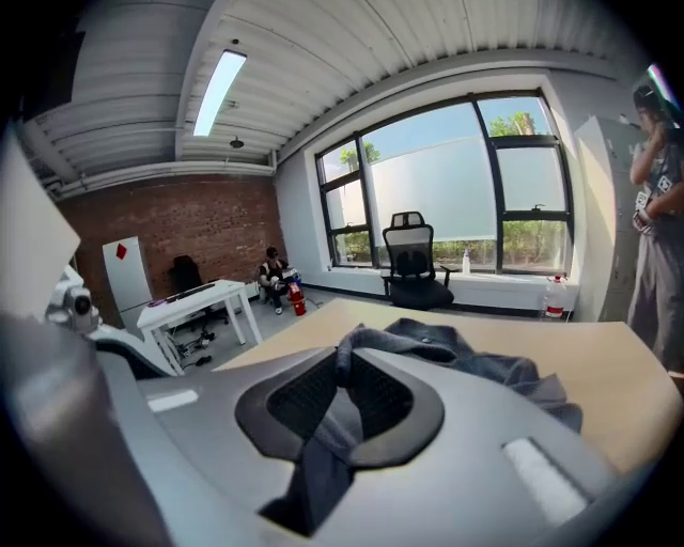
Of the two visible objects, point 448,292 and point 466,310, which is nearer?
point 448,292

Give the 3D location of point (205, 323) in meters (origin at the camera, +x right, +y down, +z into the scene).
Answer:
(-2.096, 0.792, 1.857)

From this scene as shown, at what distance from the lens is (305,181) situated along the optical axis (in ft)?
8.168

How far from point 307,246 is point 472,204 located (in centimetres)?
259.3

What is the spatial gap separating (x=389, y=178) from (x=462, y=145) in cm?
100.9

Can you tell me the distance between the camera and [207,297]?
0.921 metres

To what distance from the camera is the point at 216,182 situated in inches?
84.65

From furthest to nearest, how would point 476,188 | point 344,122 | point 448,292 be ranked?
point 344,122, point 476,188, point 448,292

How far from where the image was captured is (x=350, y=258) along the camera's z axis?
2.791 metres

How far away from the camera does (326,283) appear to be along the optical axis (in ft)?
9.272

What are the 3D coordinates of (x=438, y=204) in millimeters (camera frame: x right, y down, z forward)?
(1106, -792, 1721)

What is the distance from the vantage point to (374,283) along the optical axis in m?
2.226

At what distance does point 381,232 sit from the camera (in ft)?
7.534

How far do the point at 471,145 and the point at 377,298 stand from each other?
227.4cm

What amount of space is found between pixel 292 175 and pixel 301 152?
0.467 meters

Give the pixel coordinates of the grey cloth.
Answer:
[340, 357]

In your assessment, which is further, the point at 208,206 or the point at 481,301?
the point at 208,206

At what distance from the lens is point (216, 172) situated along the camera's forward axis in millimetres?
2077
